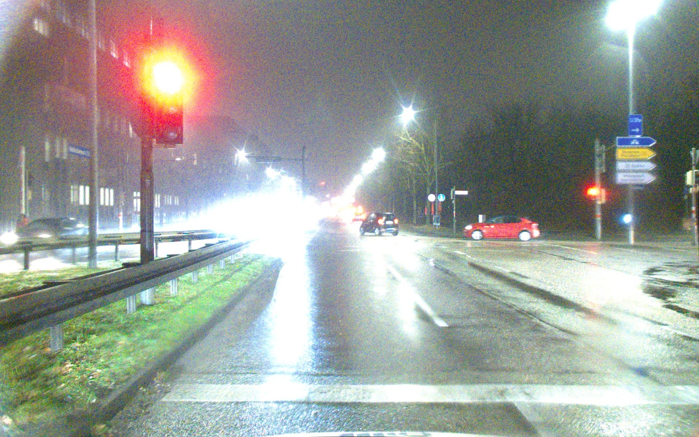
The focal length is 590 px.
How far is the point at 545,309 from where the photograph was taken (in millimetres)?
9851

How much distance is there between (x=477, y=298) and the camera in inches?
429

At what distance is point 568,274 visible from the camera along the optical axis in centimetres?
1509

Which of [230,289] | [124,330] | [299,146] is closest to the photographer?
[124,330]

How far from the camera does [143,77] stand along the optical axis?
28.3 ft

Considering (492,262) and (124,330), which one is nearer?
(124,330)

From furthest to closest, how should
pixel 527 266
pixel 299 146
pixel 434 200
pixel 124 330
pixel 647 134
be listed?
1. pixel 434 200
2. pixel 299 146
3. pixel 647 134
4. pixel 527 266
5. pixel 124 330

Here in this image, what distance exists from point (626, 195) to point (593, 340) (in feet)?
159

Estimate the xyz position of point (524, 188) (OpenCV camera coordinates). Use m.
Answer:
(18.55, -2.74, 64.35)

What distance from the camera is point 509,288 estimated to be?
40.8 ft

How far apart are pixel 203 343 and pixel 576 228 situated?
46.0 meters

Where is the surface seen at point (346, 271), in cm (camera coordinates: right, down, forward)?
(-24, 145, 1579)

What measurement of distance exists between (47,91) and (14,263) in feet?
136

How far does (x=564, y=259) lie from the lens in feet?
63.7

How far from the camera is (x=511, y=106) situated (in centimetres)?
7833

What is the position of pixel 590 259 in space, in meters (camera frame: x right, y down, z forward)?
(7.71, 1.41, 19.29)

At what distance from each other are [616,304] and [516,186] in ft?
192

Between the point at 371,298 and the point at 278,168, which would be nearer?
the point at 371,298

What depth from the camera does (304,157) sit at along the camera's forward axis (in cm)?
4532

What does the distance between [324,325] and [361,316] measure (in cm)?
93

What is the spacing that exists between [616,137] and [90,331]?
24768 millimetres

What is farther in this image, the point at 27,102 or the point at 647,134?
the point at 27,102

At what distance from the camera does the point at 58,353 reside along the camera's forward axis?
5.49 metres
